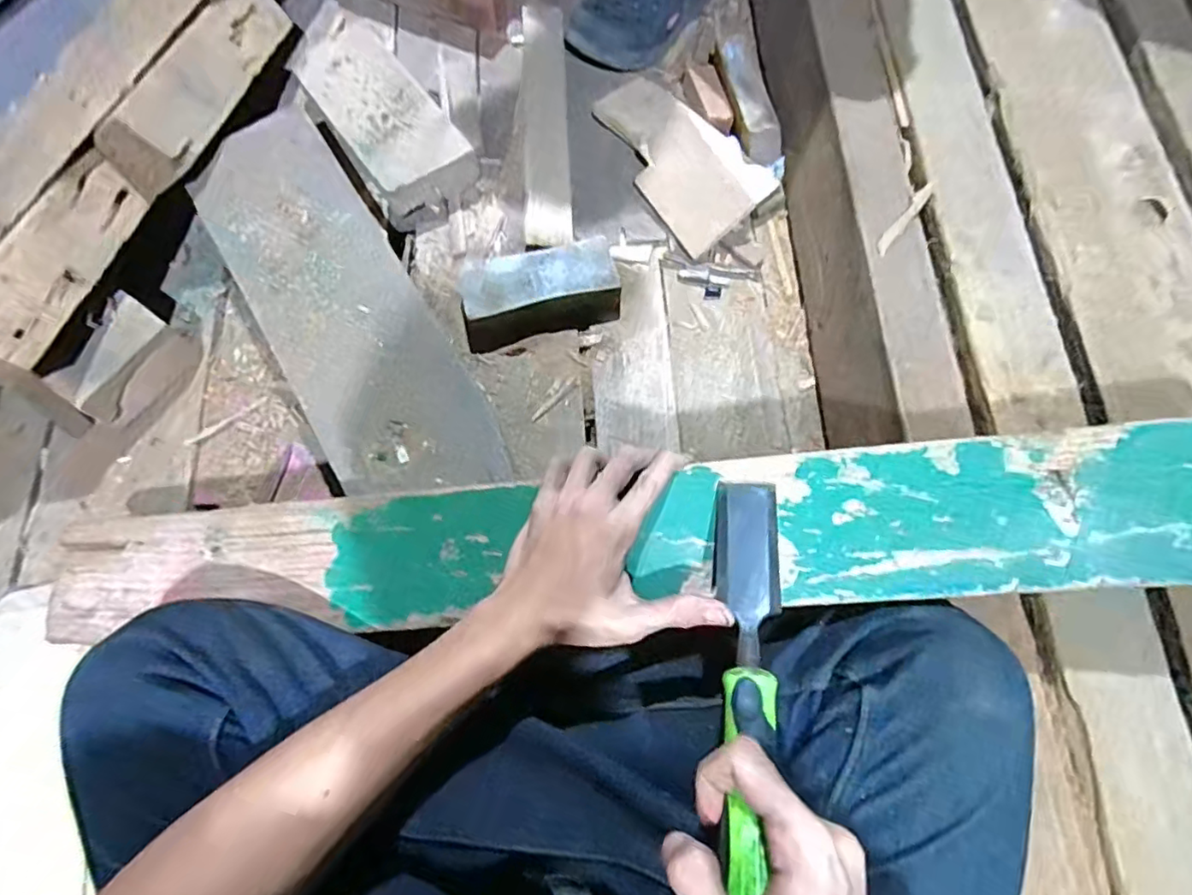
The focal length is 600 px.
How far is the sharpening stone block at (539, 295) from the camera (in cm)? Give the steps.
Edge pixels: (461, 312), (619, 275)
Real size ≈ 17.2 cm
Size in pixels = √((619 − 461)² + (312 − 275)²) = 162 px
Distance = focal length × real size ÷ size in pixels = 600 × 17.2 ÷ 162 = 63.7 cm
